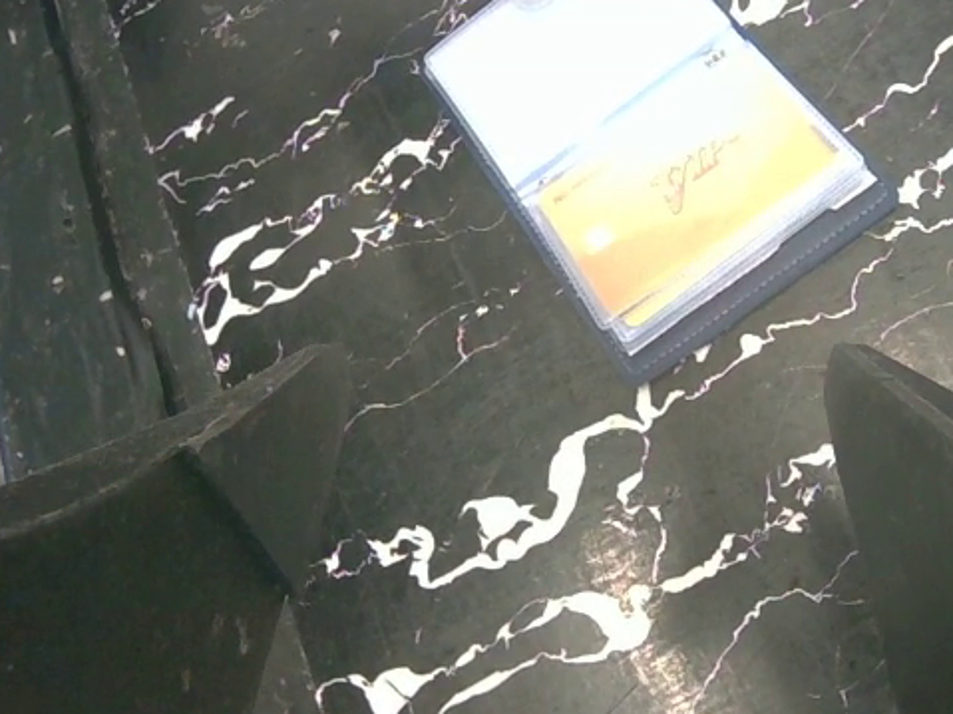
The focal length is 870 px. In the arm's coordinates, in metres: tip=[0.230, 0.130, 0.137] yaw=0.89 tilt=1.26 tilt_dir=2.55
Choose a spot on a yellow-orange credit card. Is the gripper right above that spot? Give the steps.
Yellow-orange credit card: at (715, 152)
Where the gripper would land: (699, 461)
Offset right in the picture ~ 0.013 m
Offset up in the picture ~ 0.095 m
Picture right, in the arm's axes = (cos(yaw), sin(yaw)) = (cos(0.89), sin(0.89)) = (0.629, 0.777)
Picture up, in the arm's axes = (-sin(yaw), cos(yaw)) = (-0.777, 0.629)
Move = offset right * picture right + offset up * picture up = 0.013 * (0.629, 0.777) + 0.095 * (-0.777, 0.629) = (-0.066, 0.070) m
New position = tip + move = (0.230, 0.130) + (-0.066, 0.070) = (0.164, 0.200) m
Length of the move = sqrt((-0.066)**2 + 0.070**2) = 0.096 m
Lined up (within 0.02 m)? 0.096 >= 0.02, so no
